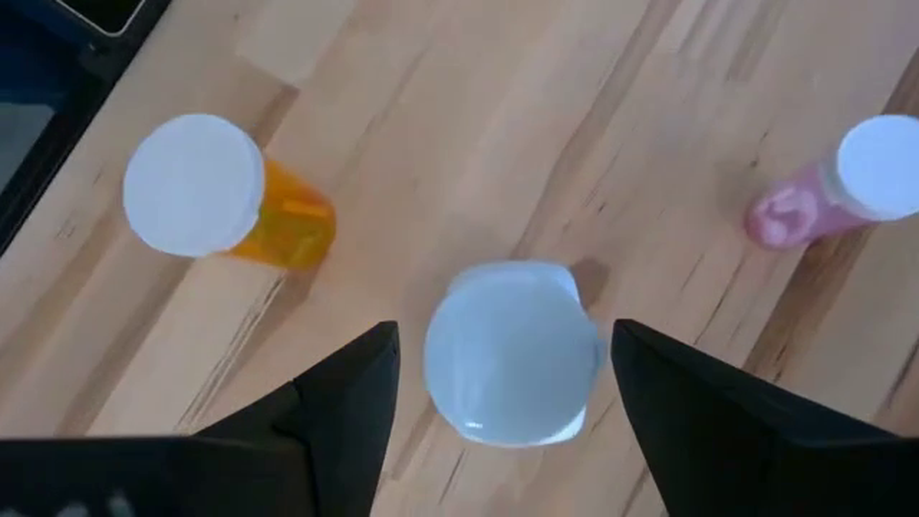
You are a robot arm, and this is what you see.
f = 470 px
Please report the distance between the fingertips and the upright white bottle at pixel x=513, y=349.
1.0cm
